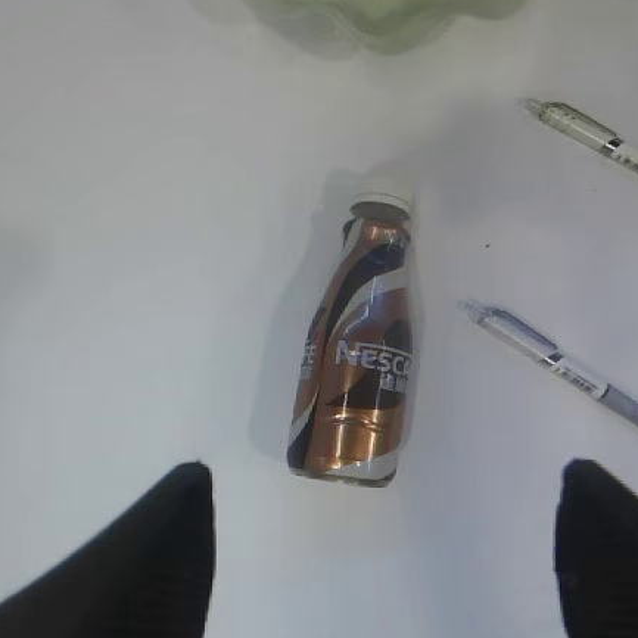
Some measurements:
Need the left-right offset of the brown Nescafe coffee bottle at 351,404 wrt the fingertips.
Left by 1.5 cm
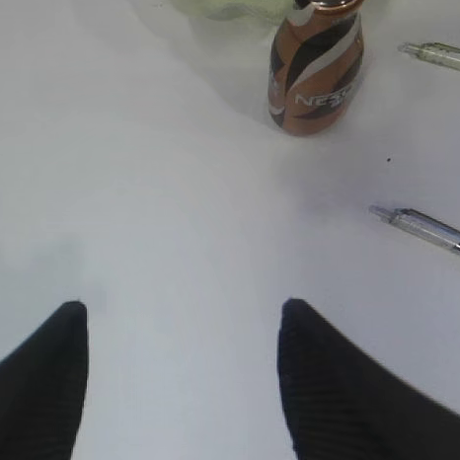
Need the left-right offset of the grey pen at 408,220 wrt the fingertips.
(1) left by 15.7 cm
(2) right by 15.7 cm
2
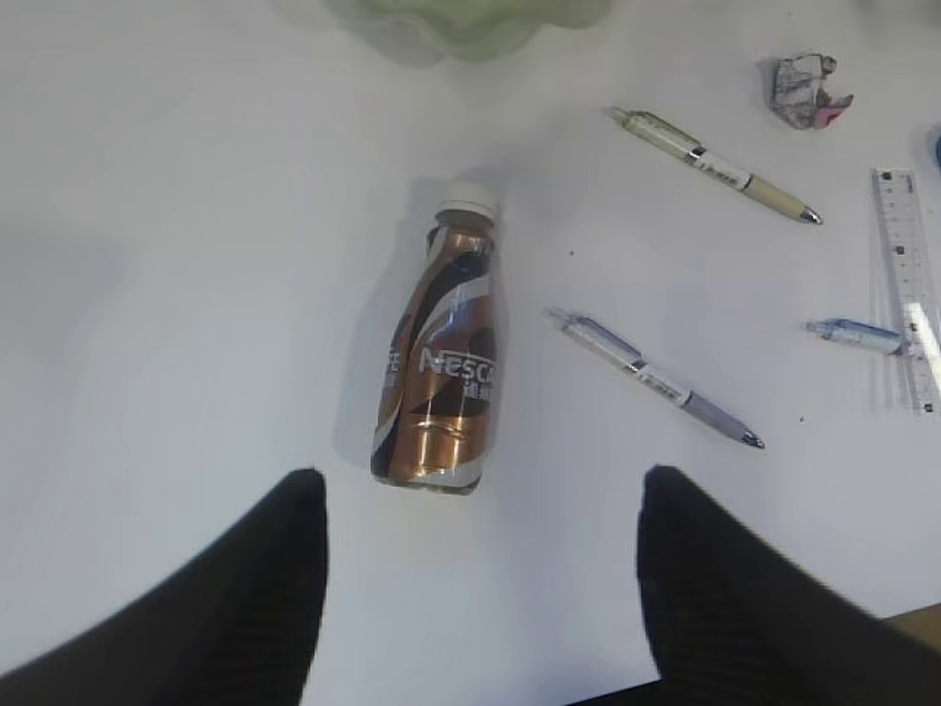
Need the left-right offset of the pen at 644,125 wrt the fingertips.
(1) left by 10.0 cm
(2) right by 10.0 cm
2
